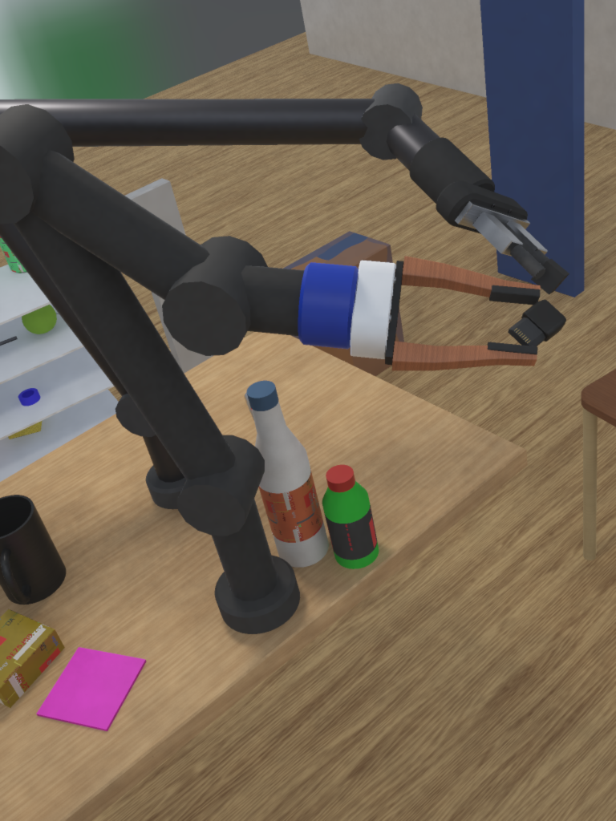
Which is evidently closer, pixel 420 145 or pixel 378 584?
pixel 420 145

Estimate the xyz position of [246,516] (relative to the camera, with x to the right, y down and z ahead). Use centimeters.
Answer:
(-5.9, 10.2, 84.6)

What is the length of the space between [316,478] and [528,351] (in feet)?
1.65

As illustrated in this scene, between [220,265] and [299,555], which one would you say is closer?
[220,265]

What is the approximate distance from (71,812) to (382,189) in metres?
3.37

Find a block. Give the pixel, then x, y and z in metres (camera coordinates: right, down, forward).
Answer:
(551, 277), at (0.229, -0.126, 0.833)

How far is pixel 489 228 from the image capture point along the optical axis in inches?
33.25

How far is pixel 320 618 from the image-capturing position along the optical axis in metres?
0.95

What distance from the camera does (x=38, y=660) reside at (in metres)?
0.95

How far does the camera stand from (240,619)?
3.043ft

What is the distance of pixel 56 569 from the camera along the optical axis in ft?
3.44

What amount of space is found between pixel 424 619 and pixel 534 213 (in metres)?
1.47

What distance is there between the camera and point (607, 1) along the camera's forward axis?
363.8cm

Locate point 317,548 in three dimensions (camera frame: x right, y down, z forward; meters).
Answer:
(0.010, 0.157, 1.001)

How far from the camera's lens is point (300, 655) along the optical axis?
76.39 inches

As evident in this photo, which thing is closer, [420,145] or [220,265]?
[220,265]

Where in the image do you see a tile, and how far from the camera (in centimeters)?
[91, 689], 92.1 centimeters

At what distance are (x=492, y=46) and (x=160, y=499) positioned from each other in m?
2.05

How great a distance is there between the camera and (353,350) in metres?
0.69
